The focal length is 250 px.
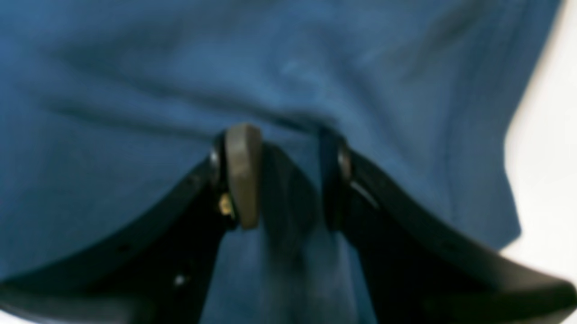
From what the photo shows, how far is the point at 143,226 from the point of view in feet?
0.20

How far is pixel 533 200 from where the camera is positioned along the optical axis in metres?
0.11

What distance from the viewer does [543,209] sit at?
109 mm

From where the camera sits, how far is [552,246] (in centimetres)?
10.9

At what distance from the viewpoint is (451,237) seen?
5.7 centimetres

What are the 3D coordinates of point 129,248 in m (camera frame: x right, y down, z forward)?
(-0.035, 0.019, 0.054)

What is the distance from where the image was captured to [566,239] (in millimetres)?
108

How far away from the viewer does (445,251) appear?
0.05 meters

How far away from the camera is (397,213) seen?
6.5cm

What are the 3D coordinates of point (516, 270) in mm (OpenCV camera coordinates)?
(44, 21, 47)

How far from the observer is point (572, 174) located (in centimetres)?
10.6
